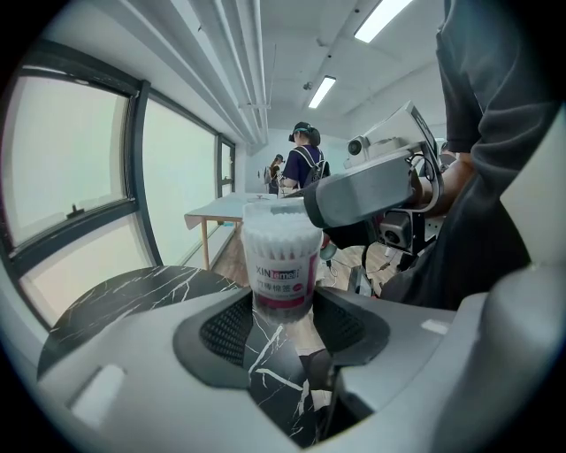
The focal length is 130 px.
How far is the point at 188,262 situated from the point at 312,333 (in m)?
1.53

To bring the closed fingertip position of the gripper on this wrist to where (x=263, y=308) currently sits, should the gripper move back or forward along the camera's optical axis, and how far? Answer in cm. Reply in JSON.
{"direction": "back", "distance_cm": 2.6}

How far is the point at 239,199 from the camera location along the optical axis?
1.66m

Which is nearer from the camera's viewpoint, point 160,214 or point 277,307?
point 277,307

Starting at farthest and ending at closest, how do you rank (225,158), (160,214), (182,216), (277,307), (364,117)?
(364,117), (225,158), (182,216), (160,214), (277,307)

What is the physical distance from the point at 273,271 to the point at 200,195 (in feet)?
6.83

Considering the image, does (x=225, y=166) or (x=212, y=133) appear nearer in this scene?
(x=212, y=133)

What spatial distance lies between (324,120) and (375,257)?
4173 millimetres

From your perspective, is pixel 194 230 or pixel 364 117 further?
pixel 364 117

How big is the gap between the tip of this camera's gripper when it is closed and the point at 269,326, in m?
0.29

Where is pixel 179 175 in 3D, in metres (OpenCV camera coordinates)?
(-1.137, -0.523, 1.217)

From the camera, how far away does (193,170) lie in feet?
4.83

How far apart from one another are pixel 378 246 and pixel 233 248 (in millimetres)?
2547

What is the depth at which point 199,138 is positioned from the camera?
1.48 m

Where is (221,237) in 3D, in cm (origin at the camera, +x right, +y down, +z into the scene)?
(-100.0, 24.3, 206.1)

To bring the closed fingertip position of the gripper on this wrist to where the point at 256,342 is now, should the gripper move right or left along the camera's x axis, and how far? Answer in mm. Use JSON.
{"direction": "left", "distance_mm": 72}

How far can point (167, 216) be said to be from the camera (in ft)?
3.53

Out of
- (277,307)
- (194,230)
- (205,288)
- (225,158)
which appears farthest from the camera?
(225,158)

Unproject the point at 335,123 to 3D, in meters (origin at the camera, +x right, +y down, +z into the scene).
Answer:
(1.720, -3.230, 3.565)

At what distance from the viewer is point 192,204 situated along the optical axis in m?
1.54

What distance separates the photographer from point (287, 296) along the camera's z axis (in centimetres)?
7.6

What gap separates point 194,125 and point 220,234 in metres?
1.69

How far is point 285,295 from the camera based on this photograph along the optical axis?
7.6cm

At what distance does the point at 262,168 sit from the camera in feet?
12.67

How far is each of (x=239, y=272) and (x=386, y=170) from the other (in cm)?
169.4

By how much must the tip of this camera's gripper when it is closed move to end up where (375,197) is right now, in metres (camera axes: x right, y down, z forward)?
(0.034, -0.065, -0.058)

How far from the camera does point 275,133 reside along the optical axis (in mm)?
3579
